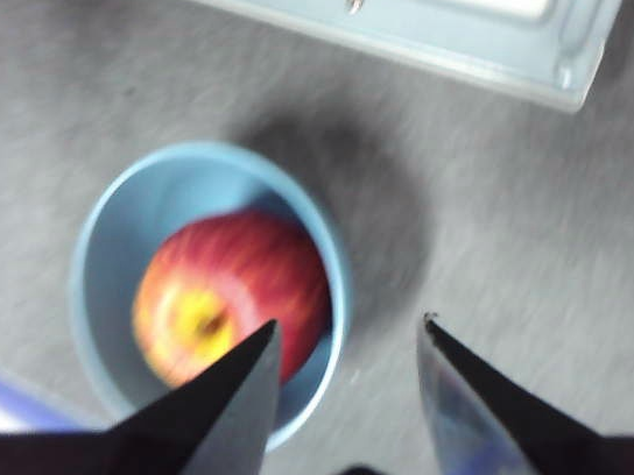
> In the approach direction, what's the distance between the fingertips and the bowl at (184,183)? [centimetres] Round it. Digits only.
11
> how far left-right is the bowl relative to the hand
[centimetres] Round it. Digits only. Positive means left.
8
> left or right of the gripper, the apple?
left
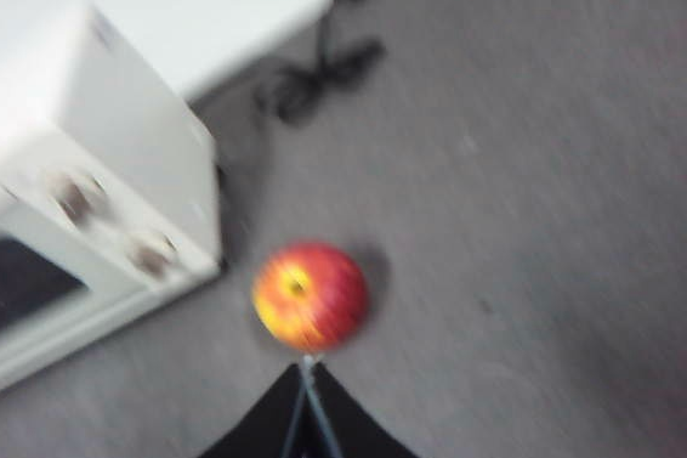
> In the approach direction, what's the distance between the fingertips and the apple? [centimetres] Round it. Digits only.
21
